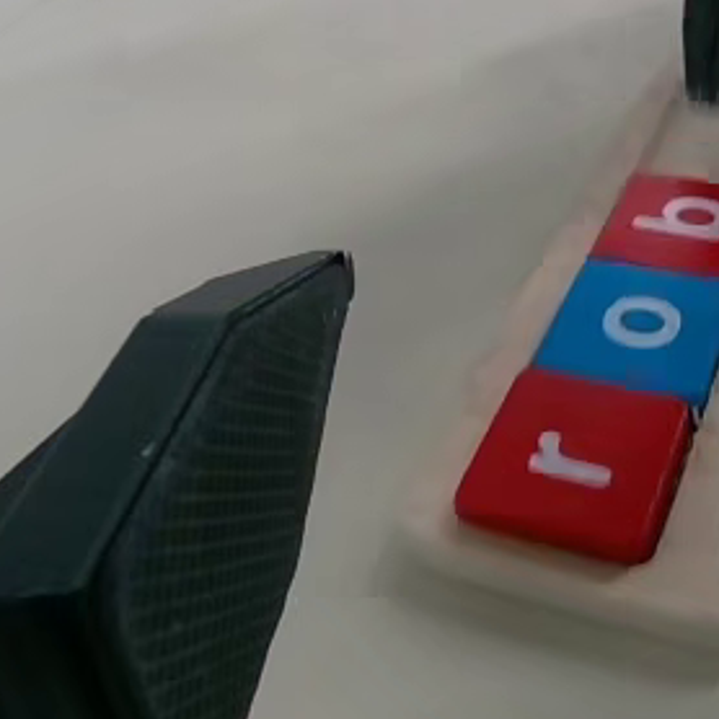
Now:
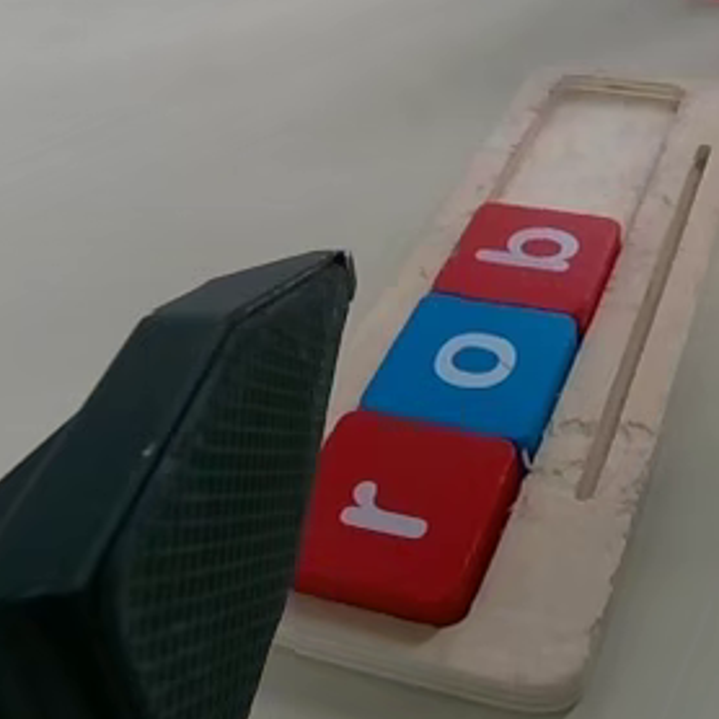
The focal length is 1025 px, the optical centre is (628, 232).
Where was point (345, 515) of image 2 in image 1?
[532, 462]
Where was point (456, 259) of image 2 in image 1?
[612, 227]
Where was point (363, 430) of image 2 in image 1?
[539, 386]
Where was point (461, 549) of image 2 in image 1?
[643, 497]
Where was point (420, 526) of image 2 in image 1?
[604, 473]
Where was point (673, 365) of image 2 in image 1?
out of view
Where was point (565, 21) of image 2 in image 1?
out of view
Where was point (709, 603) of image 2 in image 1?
out of view
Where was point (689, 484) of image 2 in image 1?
out of view
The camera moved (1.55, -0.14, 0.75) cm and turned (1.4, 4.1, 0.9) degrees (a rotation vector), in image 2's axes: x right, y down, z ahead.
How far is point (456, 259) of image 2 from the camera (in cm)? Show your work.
In image 1: (612, 227)
Lens distortion: small
Corrected for the turn = (612, 227) rotated by (-1.4, -4.1, -0.9) degrees = (539, 253)
Shift in x = 539 - 456 = 83 px
Pixels from centre = 539 - 628 = -89 px
Depth = (focal length * move right - pixels from centre * move ahead) / shift = (1025 * 1.55 - (-89) * 0.75) / 83 = (1588.75 - (-66.75)) / 83 = 1655.5 / 83 = 19.9 cm
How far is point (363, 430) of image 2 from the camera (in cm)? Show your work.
In image 1: (539, 386)
Lens distortion: small
Corrected for the turn = (539, 386) rotated by (-1.4, -4.1, -0.9) degrees = (467, 415)
Shift in x = 467 - 363 = 104 px
Pixels from centre = 467 - 628 = -161 px
Depth = (focal length * move right - pixels from centre * move ahead) / shift = (1025 * 1.55 - (-161) * 0.75) / 104 = (1588.75 - (-120.75)) / 104 = 1709.5 / 104 = 16.4 cm
